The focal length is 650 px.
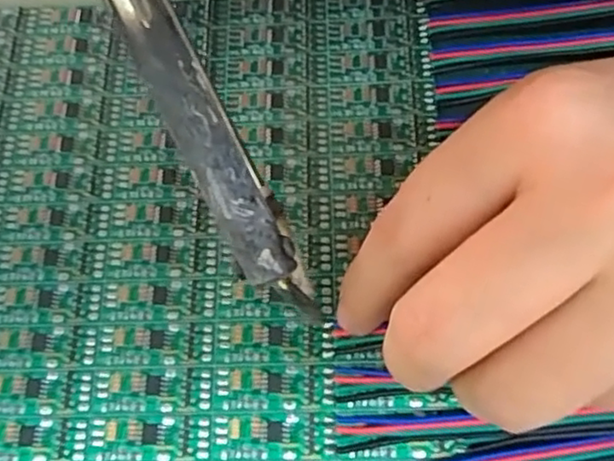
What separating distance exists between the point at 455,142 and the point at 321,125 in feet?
0.245

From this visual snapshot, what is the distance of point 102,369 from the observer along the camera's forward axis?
7.16 inches

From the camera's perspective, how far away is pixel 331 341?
179 millimetres

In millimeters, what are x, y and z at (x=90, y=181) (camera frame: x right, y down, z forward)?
(-66, -15, 199)

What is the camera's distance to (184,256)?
190 mm

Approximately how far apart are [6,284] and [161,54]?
0.293 ft

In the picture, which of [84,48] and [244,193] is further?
[84,48]

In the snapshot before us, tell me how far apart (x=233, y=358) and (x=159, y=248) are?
0.039 metres

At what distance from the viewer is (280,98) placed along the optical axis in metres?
0.202

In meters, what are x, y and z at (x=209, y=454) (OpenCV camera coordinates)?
(-0.025, 0.057, 0.173)

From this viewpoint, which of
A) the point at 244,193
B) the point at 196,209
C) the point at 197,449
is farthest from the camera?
the point at 196,209

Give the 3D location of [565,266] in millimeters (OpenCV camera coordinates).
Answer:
(44, 6, 112)

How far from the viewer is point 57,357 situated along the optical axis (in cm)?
18.3

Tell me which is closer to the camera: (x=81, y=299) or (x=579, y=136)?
(x=579, y=136)

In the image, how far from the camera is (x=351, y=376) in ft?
0.577

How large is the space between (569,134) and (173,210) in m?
0.119

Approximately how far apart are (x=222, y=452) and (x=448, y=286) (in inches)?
3.29

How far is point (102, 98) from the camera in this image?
20.8 centimetres

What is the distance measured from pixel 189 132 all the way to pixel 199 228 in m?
0.051

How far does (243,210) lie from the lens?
0.150 meters

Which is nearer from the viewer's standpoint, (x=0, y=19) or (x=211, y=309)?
(x=211, y=309)

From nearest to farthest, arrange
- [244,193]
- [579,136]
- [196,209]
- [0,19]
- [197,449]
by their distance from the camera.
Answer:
[579,136]
[244,193]
[197,449]
[196,209]
[0,19]

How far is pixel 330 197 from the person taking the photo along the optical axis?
191 mm
